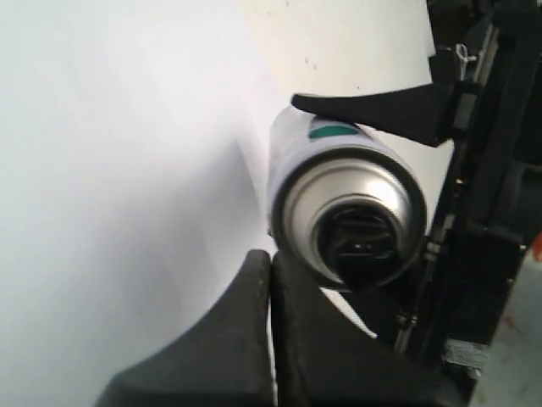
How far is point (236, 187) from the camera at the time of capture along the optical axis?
28.4 centimetres

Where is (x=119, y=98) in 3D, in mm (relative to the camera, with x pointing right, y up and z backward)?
(-78, 45, -219)

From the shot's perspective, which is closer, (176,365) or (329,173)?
(176,365)

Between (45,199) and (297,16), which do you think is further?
(297,16)

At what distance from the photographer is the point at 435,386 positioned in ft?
0.180

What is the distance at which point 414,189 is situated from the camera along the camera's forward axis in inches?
5.56

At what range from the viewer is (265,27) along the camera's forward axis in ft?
1.056

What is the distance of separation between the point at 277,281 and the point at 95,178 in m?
0.140

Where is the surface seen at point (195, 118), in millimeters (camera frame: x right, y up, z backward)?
(-46, 41, -259)

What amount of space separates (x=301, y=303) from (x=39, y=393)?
0.154 meters

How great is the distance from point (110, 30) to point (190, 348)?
0.646ft

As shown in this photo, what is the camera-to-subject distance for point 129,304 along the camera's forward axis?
21.5cm

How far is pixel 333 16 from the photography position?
1.347ft

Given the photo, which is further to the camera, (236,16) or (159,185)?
(236,16)

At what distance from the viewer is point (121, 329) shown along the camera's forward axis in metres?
0.211

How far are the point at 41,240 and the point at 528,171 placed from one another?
0.651 feet

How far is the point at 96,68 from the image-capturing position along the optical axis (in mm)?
210

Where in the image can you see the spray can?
(339, 181)
